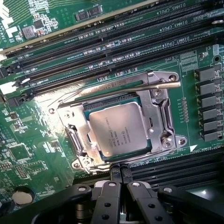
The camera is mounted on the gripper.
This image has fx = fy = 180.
Prompt: Identify the one closer to the camera: the surface at (170,58) or the motherboard seen at (26,140).
Response: The surface at (170,58).

Prompt: nearer the camera? the cpu seen at (118,128) or the surface at (203,203)
Response: The surface at (203,203).

Prompt: How far is the surface at (196,175) from me, looking through this camera? Measure in centimetres.
Response: 16.8 cm.

Prompt: Now find how far the motherboard seen at (26,140) is from the cpu seen at (118,128). Measure in centimetres.
Response: 8.2 cm.

